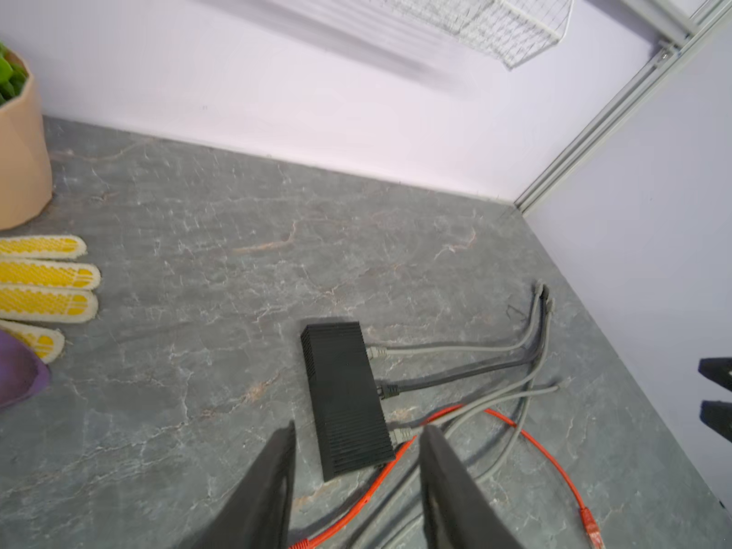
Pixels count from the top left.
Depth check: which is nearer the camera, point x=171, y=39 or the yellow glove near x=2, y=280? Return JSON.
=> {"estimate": "yellow glove near x=2, y=280"}
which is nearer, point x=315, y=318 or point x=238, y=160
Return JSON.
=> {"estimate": "point x=315, y=318"}
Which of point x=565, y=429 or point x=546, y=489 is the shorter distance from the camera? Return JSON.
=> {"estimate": "point x=546, y=489"}
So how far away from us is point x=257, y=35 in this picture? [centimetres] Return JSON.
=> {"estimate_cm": 40.9}
